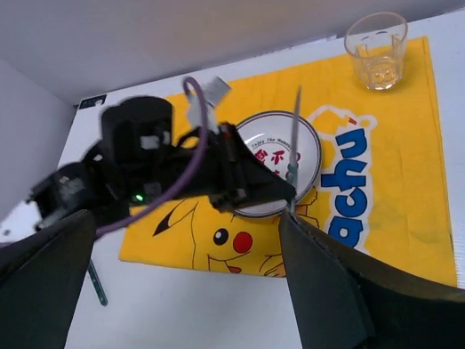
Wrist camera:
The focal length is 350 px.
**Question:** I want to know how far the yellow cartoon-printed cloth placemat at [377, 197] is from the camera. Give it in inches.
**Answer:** 19.3

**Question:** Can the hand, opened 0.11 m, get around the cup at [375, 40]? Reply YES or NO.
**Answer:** YES.

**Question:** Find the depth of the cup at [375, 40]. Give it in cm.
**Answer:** 52.8

